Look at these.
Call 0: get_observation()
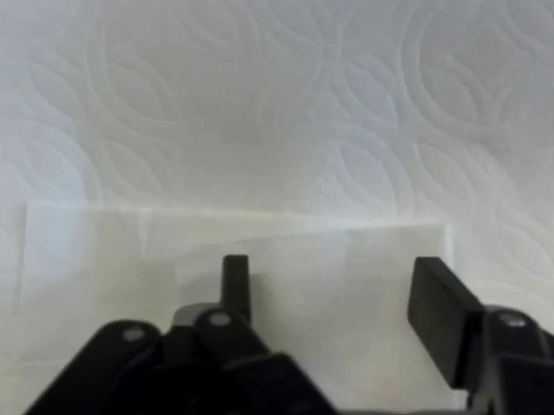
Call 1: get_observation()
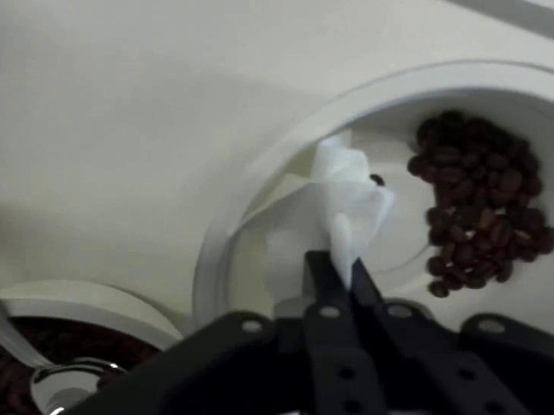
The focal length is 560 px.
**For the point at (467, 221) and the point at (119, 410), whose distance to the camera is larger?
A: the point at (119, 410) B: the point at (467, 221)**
B

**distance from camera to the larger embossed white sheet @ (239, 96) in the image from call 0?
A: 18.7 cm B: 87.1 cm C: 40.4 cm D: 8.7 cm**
A

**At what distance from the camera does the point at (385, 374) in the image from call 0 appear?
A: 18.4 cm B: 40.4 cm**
A

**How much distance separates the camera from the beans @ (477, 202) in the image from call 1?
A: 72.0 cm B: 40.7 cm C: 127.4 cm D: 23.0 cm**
D

